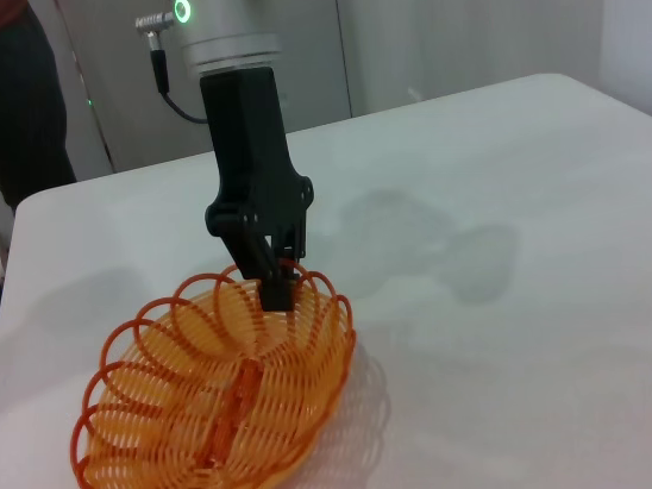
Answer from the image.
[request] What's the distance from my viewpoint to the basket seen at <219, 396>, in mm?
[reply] around 419 millimetres
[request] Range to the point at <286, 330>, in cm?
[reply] around 44.7 centimetres
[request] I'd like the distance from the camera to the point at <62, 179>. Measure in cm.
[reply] around 138.3 centimetres
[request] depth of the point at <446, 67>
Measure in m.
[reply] around 1.291 metres
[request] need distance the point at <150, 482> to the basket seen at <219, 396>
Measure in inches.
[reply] around 2.5 inches
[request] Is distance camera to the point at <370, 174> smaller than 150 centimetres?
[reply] yes
